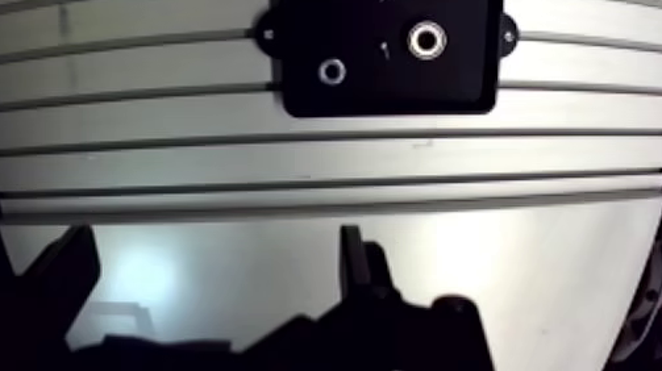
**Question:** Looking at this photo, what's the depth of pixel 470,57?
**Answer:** Roughly 18 inches.

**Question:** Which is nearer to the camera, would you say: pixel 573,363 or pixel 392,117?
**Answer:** Pixel 392,117.

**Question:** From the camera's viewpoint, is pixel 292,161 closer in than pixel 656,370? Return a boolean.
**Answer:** True

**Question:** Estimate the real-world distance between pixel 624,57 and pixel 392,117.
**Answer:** Roughly 11 inches.

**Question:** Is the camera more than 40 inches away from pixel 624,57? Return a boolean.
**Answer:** False

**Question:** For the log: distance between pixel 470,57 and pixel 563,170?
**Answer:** Roughly 7 inches.

